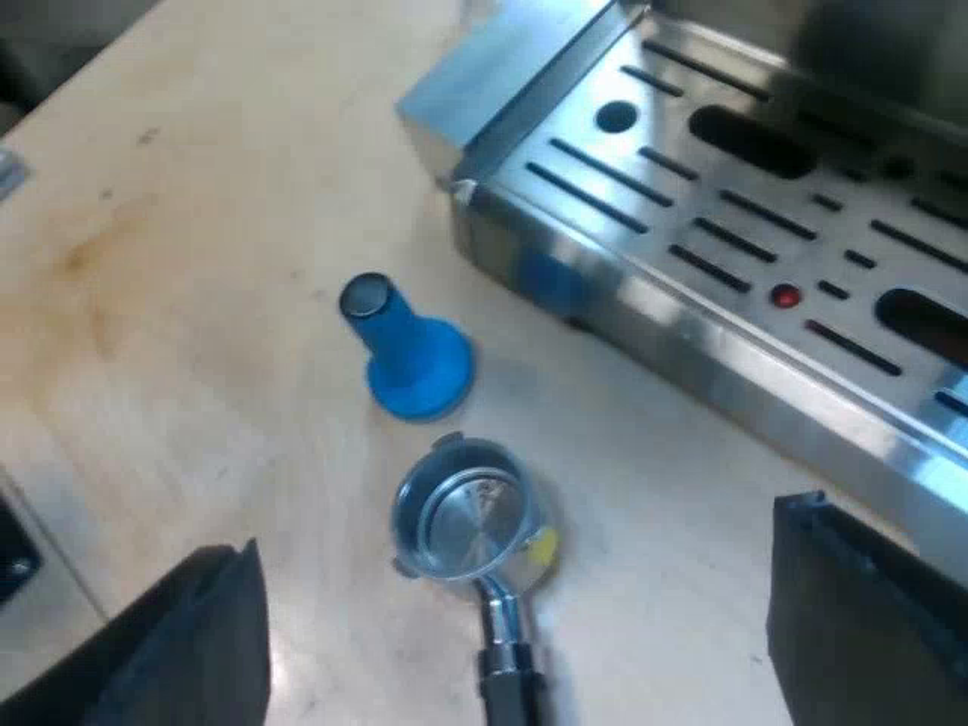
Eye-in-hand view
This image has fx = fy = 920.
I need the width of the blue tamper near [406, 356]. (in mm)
43mm
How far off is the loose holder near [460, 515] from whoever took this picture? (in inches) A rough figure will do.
15in
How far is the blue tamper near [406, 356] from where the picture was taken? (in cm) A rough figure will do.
39cm
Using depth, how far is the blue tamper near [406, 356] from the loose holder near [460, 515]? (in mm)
71mm
